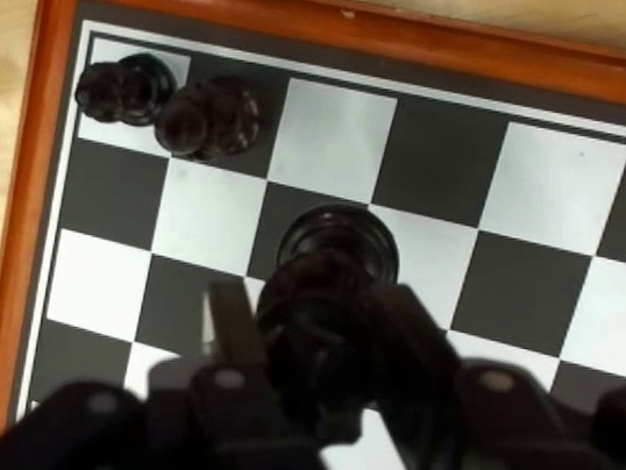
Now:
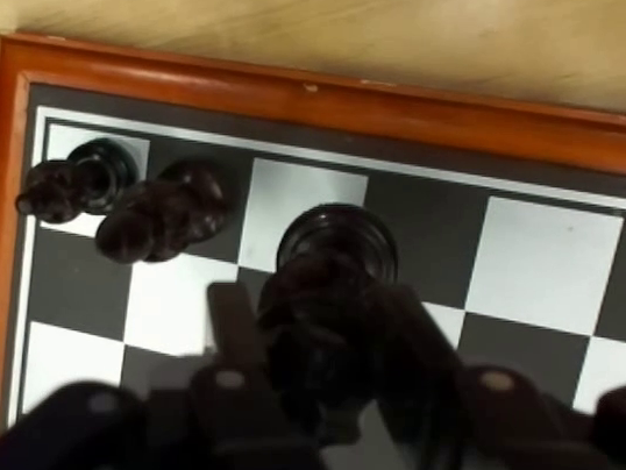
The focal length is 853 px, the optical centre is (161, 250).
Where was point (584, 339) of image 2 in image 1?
[587, 258]
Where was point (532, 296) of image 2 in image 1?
[542, 216]
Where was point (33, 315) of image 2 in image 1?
[63, 226]
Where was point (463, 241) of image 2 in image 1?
[482, 162]
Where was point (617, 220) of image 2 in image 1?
[625, 148]
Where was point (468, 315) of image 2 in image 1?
[480, 234]
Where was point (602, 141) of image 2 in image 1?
[616, 75]
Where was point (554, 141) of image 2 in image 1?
[572, 73]
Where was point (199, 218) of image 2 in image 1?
[241, 125]
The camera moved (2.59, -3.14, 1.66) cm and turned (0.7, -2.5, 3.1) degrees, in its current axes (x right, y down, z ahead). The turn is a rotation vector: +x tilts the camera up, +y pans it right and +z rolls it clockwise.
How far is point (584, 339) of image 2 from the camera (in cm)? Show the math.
In image 1: (587, 258)
Lens distortion: small
Corrected for the turn = (587, 258) rotated by (-0.7, 2.5, -3.1) degrees = (635, 244)
Shift in y = 244 − 339 = -95 px
Pixels from centre = 244 − 250 = -6 px
Depth = (focal length × move down − pixels from centre × move ahead) ÷ shift = (853 × (-3.14) − (-6) × 1.66) ÷ (-95) = (-2678.42 − (-9.96)) ÷ (-95) = -2668.46 ÷ (-95) = 28.1 cm
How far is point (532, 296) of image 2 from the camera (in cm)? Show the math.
In image 1: (542, 216)
Lens distortion: small
Corrected for the turn = (542, 216) rotated by (-0.7, 2.5, -3.1) degrees = (585, 204)
Shift in y = 204 − 296 = -92 px
Pixels from centre = 204 − 250 = -46 px
Depth = (focal length × move down − pixels from centre × move ahead) ÷ shift = (853 × (-3.14) − (-46) × 1.66) ÷ (-92) = (-2678.42 − (-76.36)) ÷ (-92) = -2602.06 ÷ (-92) = 28.3 cm
